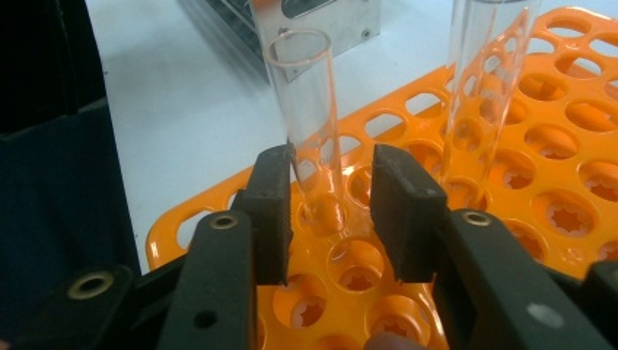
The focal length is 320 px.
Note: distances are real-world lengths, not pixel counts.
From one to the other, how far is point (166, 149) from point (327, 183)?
17.1cm

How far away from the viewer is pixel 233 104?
24.0 centimetres

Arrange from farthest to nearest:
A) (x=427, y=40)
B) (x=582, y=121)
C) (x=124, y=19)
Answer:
(x=124, y=19) > (x=427, y=40) > (x=582, y=121)

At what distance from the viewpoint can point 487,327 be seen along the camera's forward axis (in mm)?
52

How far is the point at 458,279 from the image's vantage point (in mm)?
66

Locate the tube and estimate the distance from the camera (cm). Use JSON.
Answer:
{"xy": [311, 123], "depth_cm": 7.6}

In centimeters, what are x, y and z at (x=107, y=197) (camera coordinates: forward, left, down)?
(28.1, 18.0, 2.0)

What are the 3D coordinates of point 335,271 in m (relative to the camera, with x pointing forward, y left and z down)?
(0.108, -0.009, 0.033)

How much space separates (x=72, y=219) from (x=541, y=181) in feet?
1.077

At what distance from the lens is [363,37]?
256 mm

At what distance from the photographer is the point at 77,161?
293 millimetres

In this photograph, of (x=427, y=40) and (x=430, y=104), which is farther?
(x=427, y=40)

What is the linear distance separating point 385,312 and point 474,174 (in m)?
0.056

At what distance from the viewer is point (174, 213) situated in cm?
12.9

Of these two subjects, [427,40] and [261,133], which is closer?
[261,133]

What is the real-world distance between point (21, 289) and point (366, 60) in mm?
316

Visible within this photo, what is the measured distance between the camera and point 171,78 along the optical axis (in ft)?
0.900

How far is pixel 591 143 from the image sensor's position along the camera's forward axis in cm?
11.8
